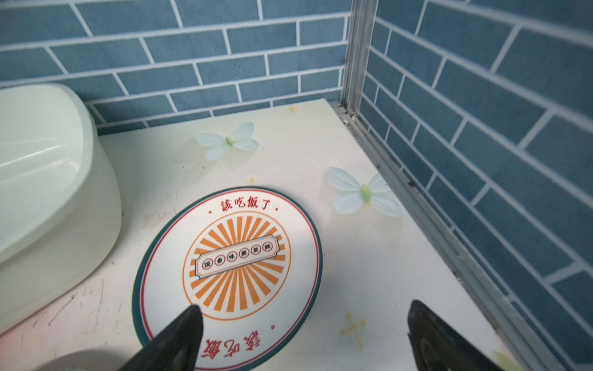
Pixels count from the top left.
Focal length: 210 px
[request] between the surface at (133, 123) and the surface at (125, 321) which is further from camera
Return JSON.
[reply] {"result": "surface at (133, 123)"}
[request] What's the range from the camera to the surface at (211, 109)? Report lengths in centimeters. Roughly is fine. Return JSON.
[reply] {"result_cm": 42}
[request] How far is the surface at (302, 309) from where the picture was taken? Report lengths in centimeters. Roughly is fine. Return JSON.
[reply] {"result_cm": 19}
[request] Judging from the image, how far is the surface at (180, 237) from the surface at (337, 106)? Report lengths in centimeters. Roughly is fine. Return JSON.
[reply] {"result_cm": 40}
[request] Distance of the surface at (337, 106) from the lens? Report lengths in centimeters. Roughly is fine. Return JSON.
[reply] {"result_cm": 47}
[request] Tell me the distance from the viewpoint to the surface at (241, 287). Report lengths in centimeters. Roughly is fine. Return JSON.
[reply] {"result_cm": 21}
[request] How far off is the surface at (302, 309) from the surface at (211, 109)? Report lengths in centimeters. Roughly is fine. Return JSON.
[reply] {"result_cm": 40}
